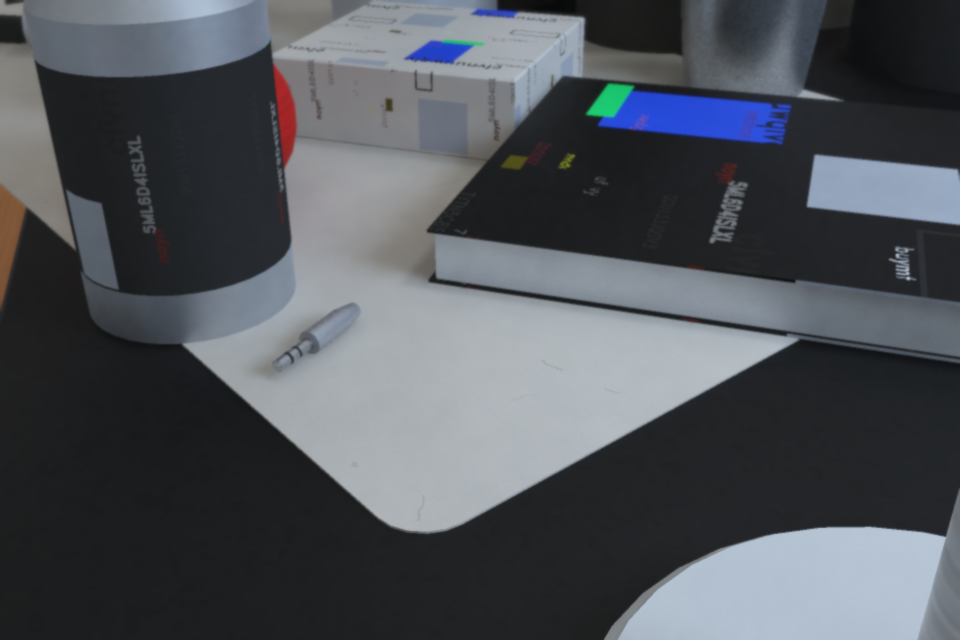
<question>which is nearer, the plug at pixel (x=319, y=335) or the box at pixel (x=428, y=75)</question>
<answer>plug</answer>
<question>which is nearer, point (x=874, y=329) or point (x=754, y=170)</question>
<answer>point (x=874, y=329)</answer>
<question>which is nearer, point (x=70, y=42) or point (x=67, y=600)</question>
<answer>point (x=67, y=600)</answer>
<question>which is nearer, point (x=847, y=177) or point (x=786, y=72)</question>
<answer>point (x=847, y=177)</answer>
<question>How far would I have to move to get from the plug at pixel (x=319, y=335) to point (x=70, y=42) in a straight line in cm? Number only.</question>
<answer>9.4</answer>
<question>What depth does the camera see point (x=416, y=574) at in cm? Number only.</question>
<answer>21.0</answer>
